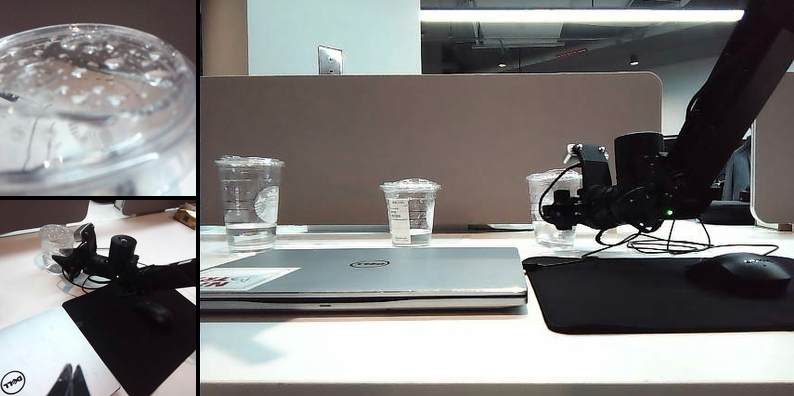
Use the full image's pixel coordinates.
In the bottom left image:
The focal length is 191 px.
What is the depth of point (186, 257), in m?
0.798
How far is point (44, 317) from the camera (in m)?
0.443
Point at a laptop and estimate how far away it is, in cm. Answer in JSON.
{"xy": [17, 362], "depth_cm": 36.3}
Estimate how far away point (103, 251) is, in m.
0.715
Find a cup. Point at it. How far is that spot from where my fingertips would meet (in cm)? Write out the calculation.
Where the fingertips would meet: pixel (73, 372), depth: about 9.5 cm
Cup: pixel (56, 249), depth: about 49.1 cm
Ahead = object depth - fingertip depth = 49.1 - 9.5 = 39.6 cm
Right of the fingertips: about -8.3 cm
Down from the fingertips: about -15.7 cm
Straight-line distance = sqrt(ahead^2 + right^2 + down^2) = sqrt(39.6^2 + (-8.3)^2 + (-15.7)^2) = 43.4 cm
